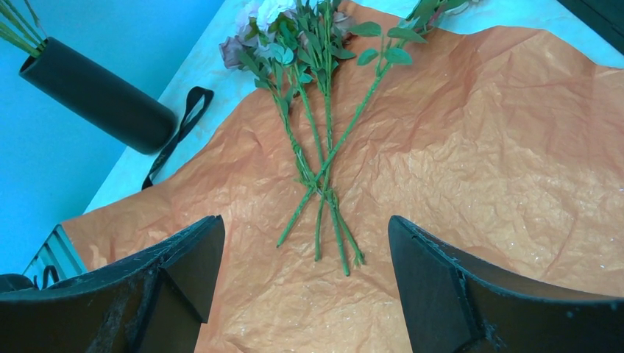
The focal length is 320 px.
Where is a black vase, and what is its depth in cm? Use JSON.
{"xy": [85, 87], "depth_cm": 47.9}
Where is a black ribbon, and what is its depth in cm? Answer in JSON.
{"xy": [198, 92], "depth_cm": 57.9}
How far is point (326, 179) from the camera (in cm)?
35.6
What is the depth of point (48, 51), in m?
0.440
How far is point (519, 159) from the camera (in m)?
0.262
